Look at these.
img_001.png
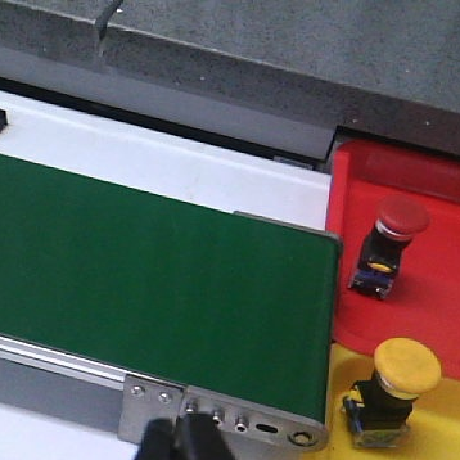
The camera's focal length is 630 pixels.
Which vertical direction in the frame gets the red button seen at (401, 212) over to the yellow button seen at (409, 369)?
down
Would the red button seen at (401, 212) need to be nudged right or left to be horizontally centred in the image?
left
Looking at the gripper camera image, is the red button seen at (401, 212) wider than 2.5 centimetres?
yes
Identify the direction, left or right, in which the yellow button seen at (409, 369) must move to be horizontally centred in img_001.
left
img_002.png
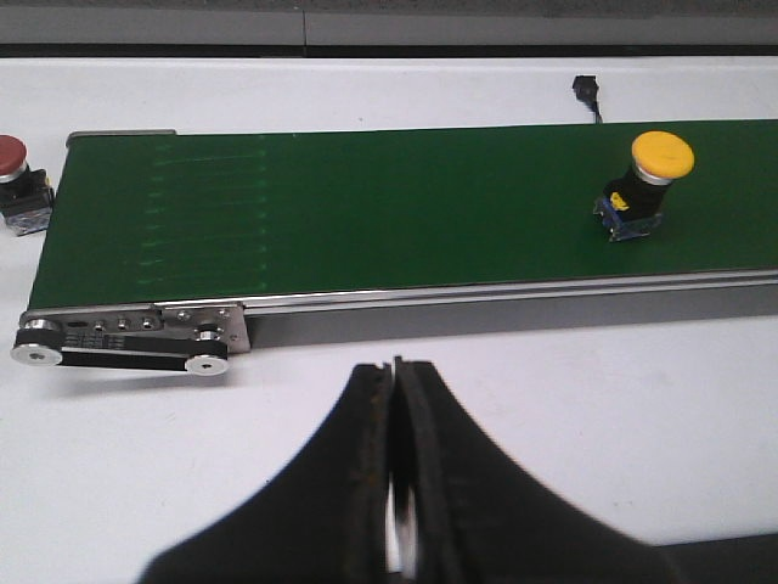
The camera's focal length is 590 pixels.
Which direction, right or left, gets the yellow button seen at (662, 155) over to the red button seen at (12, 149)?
left
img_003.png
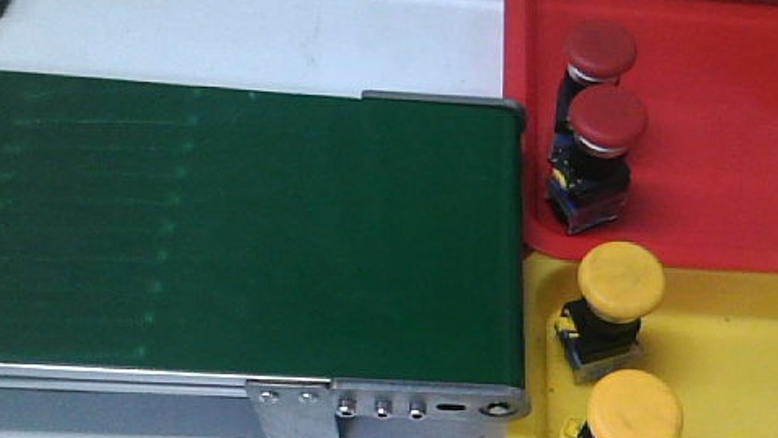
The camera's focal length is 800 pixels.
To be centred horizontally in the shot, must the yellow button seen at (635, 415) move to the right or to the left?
left
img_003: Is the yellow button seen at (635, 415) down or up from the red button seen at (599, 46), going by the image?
down
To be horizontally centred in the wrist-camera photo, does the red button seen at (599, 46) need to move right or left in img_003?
left
